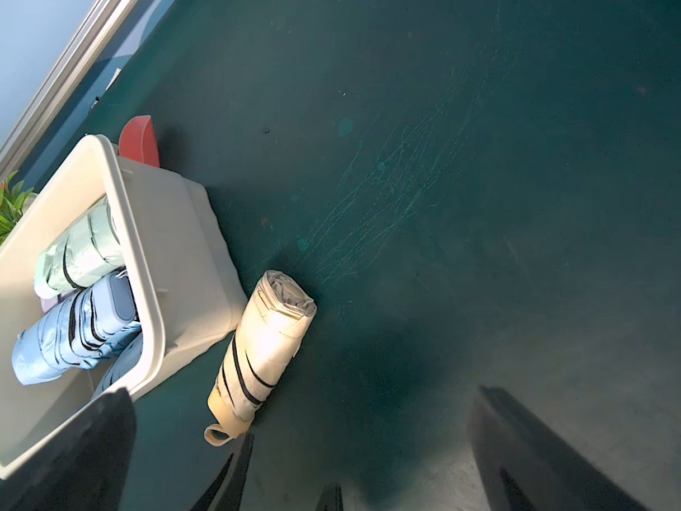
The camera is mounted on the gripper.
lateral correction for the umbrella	Left: 3.1 centimeters.
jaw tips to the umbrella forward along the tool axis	19.9 centimeters.
